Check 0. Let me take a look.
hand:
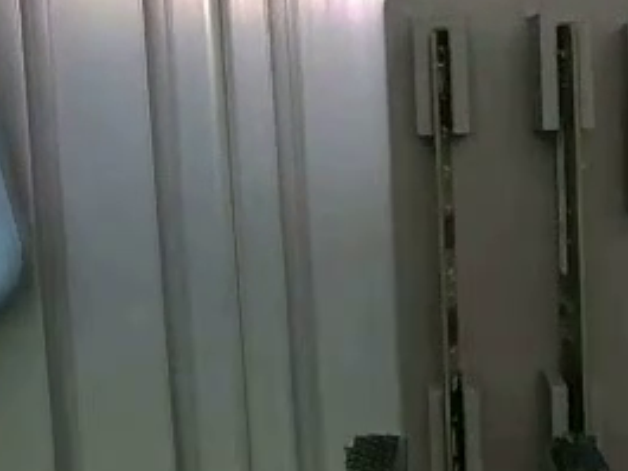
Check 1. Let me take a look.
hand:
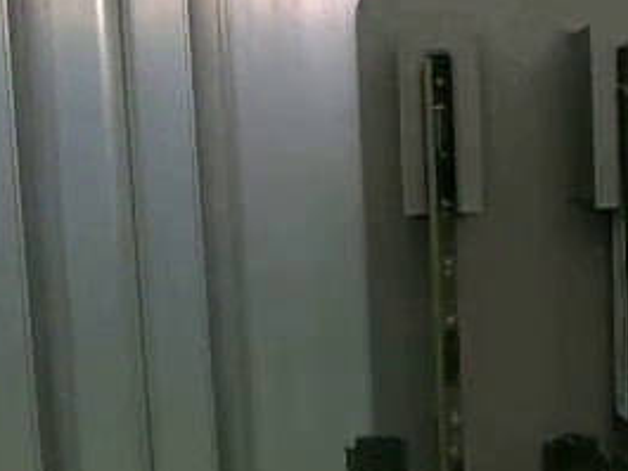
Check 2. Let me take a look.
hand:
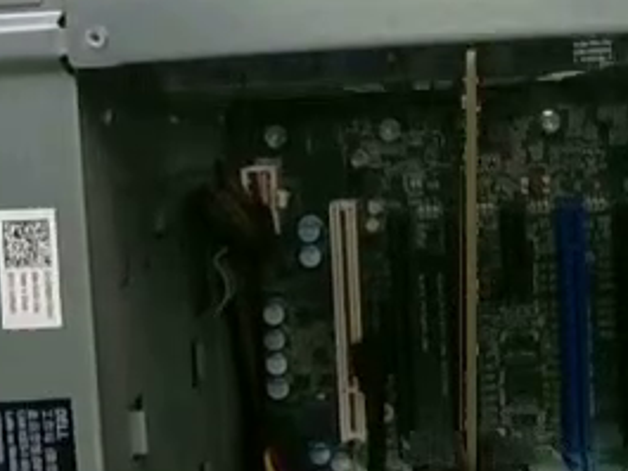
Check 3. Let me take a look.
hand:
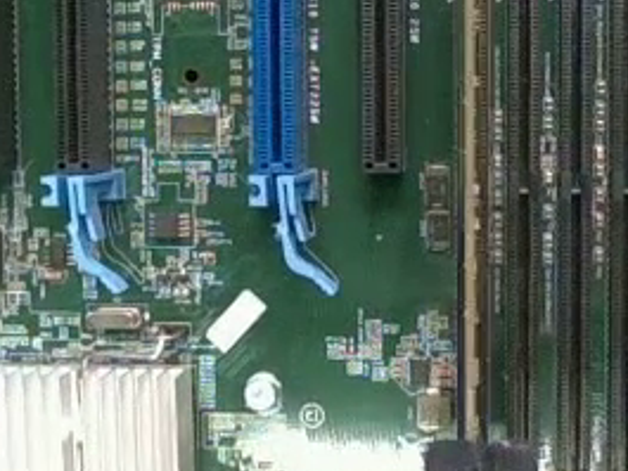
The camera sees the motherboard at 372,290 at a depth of 193 mm.
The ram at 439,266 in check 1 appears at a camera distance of 180 mm.
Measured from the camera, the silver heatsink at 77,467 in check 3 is 199 mm away.
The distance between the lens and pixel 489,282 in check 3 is 187 mm.
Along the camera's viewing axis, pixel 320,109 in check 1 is 203 mm out.
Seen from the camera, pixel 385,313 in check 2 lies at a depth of 347 mm.
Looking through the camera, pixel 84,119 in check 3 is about 192 mm away.
